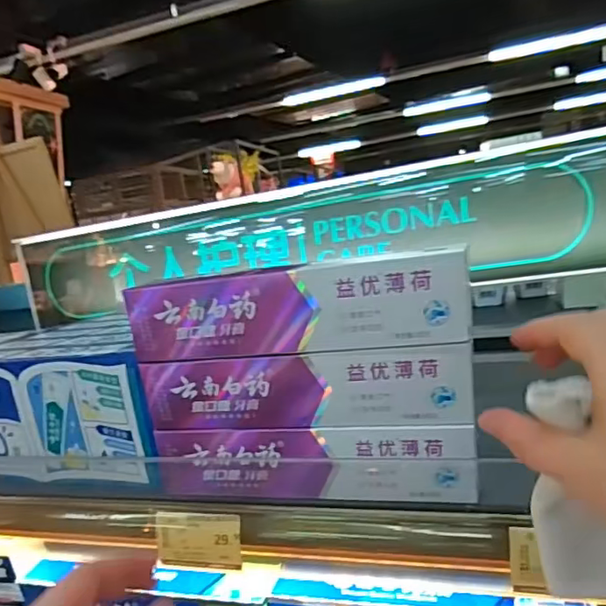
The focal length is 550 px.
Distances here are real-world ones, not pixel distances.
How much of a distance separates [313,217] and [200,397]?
0.463 meters

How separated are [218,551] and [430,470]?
0.156m

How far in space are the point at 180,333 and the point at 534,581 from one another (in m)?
0.256

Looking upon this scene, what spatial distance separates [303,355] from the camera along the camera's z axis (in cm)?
33.4

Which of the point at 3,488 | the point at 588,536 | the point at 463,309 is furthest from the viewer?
the point at 3,488

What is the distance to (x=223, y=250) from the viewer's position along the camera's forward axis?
80.4 cm

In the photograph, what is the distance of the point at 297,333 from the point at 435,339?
0.264ft

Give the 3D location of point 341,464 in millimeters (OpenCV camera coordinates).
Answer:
(24, 102, 335)

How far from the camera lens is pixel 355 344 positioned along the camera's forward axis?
0.321 metres

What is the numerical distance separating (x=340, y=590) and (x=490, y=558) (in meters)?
0.118

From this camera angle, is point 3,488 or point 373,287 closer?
point 373,287

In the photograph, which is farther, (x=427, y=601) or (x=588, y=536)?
(x=427, y=601)

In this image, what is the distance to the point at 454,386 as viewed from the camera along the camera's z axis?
30.9 cm

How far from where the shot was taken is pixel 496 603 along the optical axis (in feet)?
1.086

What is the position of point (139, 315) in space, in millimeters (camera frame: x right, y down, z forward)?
(-106, 10, 365)

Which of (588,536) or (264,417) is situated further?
(264,417)

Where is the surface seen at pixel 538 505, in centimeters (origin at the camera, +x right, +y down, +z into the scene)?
(11.5, 9.9, 25.8)

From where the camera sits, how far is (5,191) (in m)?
1.196

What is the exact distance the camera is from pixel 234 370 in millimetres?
350

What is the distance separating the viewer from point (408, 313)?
1.009 ft

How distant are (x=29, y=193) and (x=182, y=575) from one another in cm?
101.0

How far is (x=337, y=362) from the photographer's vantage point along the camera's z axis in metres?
0.328

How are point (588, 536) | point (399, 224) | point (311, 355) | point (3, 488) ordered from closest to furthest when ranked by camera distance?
point (588, 536), point (311, 355), point (3, 488), point (399, 224)
